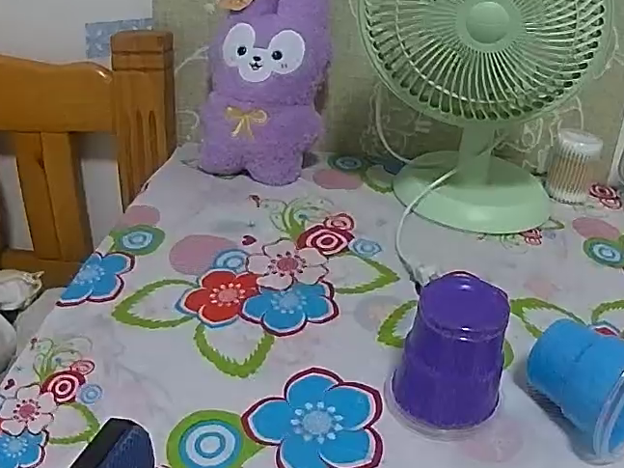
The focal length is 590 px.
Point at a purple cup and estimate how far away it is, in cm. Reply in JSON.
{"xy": [451, 353], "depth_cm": 32.8}
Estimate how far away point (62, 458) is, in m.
0.296
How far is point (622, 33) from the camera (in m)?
0.656
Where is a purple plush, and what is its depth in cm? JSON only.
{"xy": [268, 83], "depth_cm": 58.9}
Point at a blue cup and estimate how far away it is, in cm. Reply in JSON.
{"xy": [596, 387], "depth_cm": 32.6}
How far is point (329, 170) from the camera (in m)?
0.681
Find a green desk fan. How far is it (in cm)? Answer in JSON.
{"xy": [485, 54], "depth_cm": 46.5}
